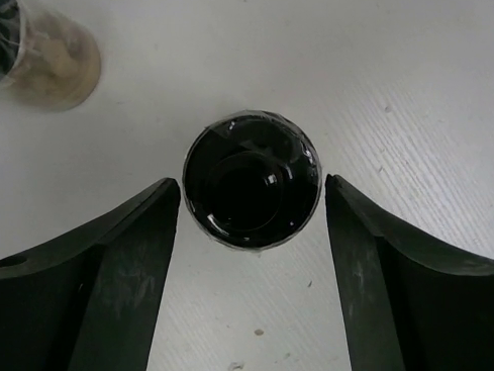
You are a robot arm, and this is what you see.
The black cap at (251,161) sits 0.8 in from the gripper's fingertips.
